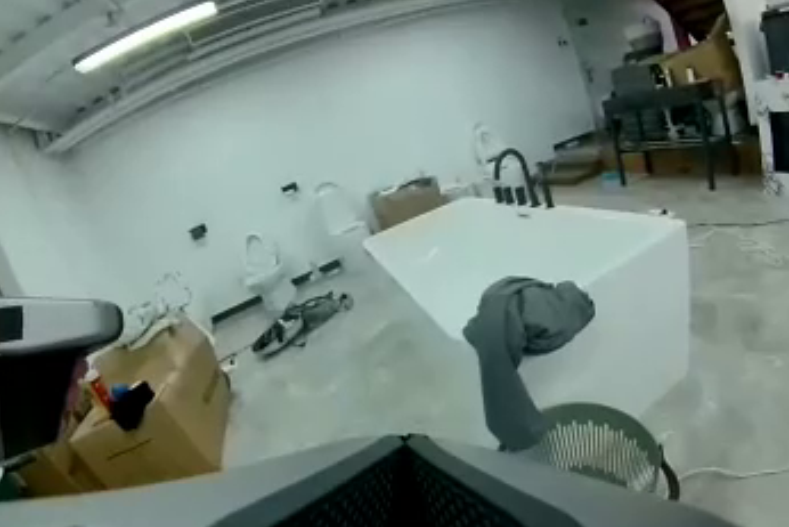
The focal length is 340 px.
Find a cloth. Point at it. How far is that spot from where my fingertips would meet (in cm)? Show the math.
Where the fingertips would meet: pixel (393, 433), depth ≈ 10.7 cm
Cloth: pixel (525, 318), depth ≈ 63.1 cm
Ahead = object depth - fingertip depth = 63.1 - 10.7 = 52.4 cm
Right of the fingertips ≈ 21.6 cm
Down from the fingertips ≈ 3.5 cm
Total distance = √(ahead² + right² + down²) = √(52.4² + 21.6² + 3.5²) = 56.8 cm
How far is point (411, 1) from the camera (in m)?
3.093
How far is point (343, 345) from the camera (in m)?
2.087
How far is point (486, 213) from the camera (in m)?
1.730
